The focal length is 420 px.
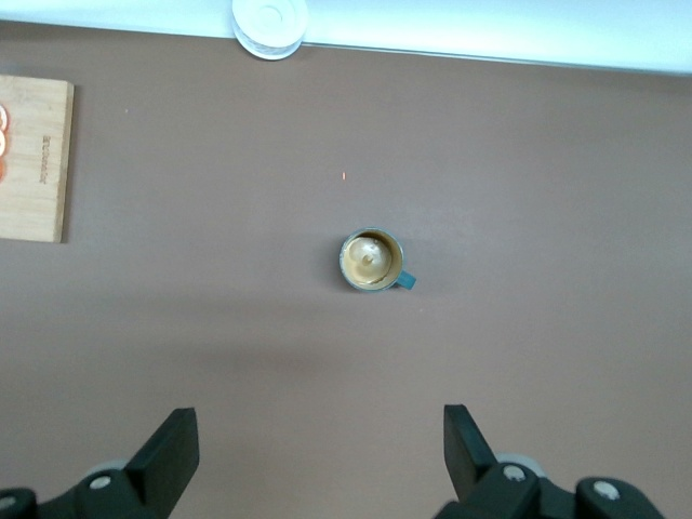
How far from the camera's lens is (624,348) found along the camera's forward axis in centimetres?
61.8

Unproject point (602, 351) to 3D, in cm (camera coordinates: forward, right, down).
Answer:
(61.8, 37.8, 13.5)

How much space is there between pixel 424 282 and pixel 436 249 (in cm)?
5.2

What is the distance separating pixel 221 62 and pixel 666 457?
88.6 cm

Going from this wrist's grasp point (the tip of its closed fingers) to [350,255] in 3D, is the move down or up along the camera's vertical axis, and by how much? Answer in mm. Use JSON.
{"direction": "up", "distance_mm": 68}

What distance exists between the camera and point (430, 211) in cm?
61.7

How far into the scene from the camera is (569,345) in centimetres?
61.8

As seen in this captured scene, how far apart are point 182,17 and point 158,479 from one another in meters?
0.670

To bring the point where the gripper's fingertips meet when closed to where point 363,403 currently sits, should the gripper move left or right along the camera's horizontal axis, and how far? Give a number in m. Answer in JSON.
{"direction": "right", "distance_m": 0.033}

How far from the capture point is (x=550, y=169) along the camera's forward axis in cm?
61.6

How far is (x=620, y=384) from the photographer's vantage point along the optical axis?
61.8cm

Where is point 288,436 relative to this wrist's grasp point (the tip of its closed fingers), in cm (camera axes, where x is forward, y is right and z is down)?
(45.5, -7.9, 20.0)

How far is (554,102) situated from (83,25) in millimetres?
707

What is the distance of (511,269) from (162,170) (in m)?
0.537

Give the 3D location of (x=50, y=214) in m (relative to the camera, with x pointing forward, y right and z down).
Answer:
(0.600, -0.432, -0.068)

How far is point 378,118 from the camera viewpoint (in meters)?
0.616

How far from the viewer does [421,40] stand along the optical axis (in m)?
0.610

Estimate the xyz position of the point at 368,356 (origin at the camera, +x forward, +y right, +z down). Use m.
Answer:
(0.619, 0.029, 0.140)

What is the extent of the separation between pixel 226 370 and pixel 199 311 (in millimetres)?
95

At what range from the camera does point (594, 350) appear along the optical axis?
618 mm

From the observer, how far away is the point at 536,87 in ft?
2.020

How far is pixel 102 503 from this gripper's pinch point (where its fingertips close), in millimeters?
82
